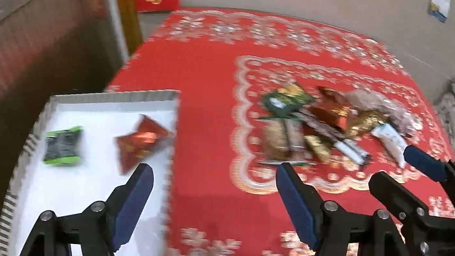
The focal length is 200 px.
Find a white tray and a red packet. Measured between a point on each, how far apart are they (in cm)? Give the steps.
White tray: pixel (108, 97), depth ≈ 26.0 cm
Red packet: pixel (140, 142), depth ≈ 20.8 cm
Gap in the image plane ≈ 9.1 cm
Depth gap = 26.0 - 20.8 = 5.2 cm
Total distance = √(gap in the image plane² + depth gap²) = √(9.1² + 5.2²) = 10.5 cm
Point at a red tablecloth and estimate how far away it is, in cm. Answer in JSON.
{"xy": [211, 82], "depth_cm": 33.6}
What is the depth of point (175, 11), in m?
0.591
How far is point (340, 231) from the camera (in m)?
0.054
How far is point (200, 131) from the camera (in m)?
0.265
